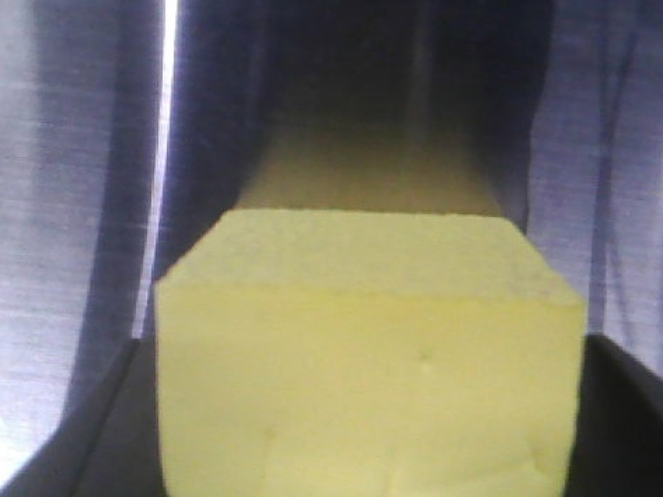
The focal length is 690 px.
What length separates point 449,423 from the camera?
7.7cm

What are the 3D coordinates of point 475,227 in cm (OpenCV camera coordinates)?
(2.3, -0.3, 11.1)

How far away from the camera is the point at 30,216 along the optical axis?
134mm

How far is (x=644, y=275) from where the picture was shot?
0.425 feet

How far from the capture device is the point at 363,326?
0.249 ft

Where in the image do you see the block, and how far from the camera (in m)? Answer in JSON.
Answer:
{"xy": [365, 403], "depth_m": 0.076}

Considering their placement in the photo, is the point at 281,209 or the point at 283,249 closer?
the point at 283,249

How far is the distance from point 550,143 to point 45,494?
95 millimetres

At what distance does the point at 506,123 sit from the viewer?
124mm

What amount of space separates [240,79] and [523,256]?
0.201 ft

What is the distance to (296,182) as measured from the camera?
0.13 m

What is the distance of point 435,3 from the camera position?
0.12 metres

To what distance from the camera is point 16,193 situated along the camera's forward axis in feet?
0.44

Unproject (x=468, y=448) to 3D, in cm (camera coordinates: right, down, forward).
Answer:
(1.5, 2.2, 7.7)

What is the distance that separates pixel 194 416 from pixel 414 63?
0.07m

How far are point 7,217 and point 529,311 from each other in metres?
0.10

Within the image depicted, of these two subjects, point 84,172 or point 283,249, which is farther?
point 84,172
